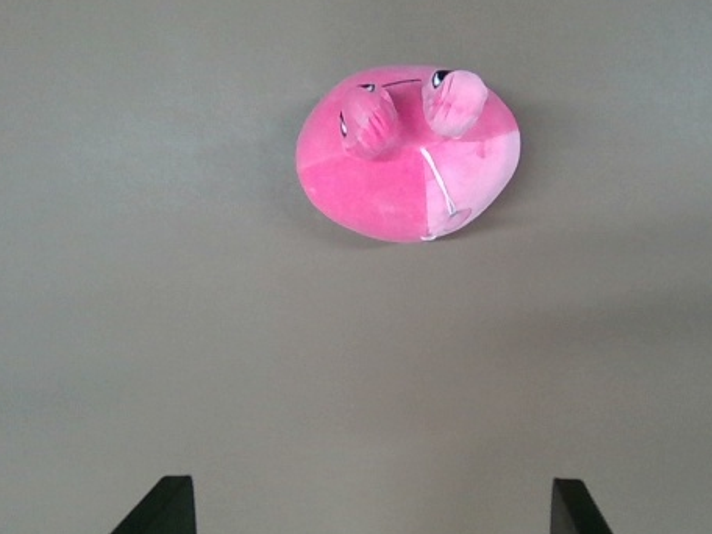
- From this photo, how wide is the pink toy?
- 7.4 inches
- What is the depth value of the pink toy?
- 18.0 inches
